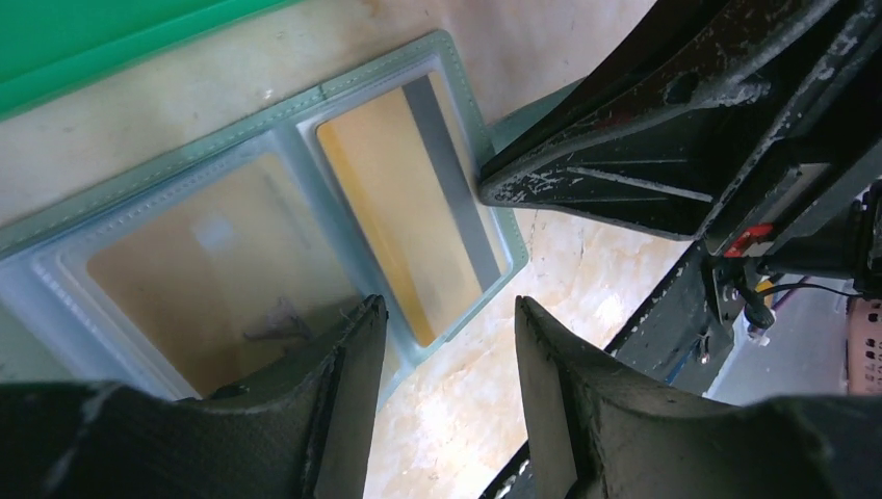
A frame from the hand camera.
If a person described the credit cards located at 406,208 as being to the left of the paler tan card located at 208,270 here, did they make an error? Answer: Yes.
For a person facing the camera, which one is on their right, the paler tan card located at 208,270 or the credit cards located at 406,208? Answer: The paler tan card.
